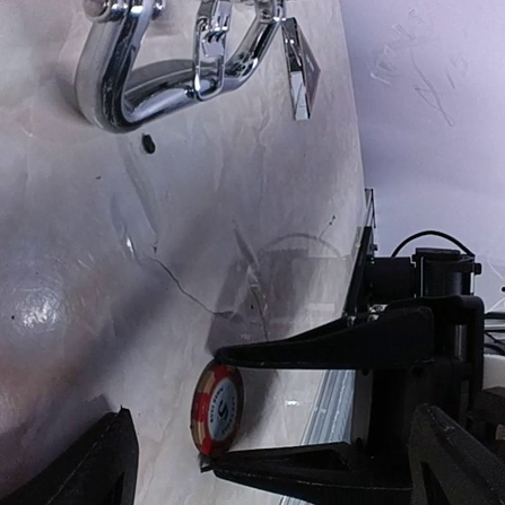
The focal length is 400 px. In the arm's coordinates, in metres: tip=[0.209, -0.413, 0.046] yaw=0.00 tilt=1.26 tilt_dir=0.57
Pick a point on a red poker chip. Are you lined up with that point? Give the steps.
Red poker chip: pixel (216, 412)
Where the gripper would land if lowered straight down: (271, 433)
Gap right in the image: about 0.042 m, after correcting for the viewing angle (in raw pixels, the point is left of the landing spot)
Gap up in the image: about -0.013 m, after correcting for the viewing angle (in raw pixels, the point is above the landing spot)
Image right, in the arm's axes = (cos(yaw), sin(yaw)) = (cos(0.00), sin(0.00)) = (1.000, 0.000)
Image up, in the arm's axes = (-sin(yaw), cos(yaw)) = (0.000, 1.000)
Move = gap right * image right + gap up * image up = 0.042 * (1.000, 0.000) + (-0.013) * (0.000, 1.000) = (0.042, -0.013) m
Goal = tip + move = (0.209, -0.413) + (0.042, -0.013) = (0.251, -0.426) m
Distance to move = sqrt(0.042^2 + (-0.013)^2) = 0.044 m
Lined up (within 0.02 m)? 0.044 >= 0.02, so no
